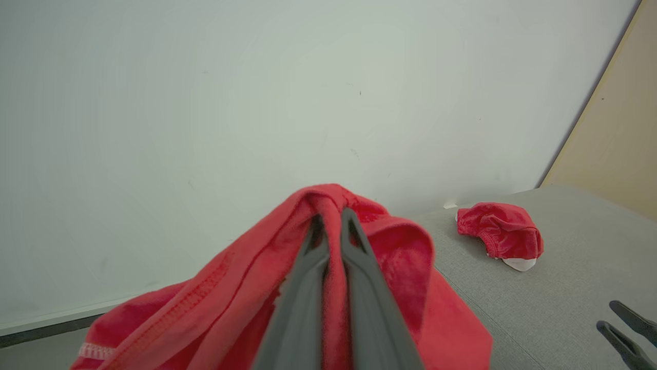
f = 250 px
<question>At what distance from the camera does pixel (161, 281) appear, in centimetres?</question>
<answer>Depth: 65.1 cm.</answer>
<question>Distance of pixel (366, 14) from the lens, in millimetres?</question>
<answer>559 mm or so.</answer>
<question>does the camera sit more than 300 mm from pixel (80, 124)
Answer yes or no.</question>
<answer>Yes.</answer>
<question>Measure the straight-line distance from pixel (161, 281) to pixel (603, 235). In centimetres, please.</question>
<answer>The distance is about 118.5 cm.</answer>
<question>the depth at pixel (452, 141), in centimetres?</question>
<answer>The camera is 91.6 cm from pixel (452, 141).</answer>
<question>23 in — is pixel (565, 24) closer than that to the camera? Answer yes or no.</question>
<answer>No.</answer>
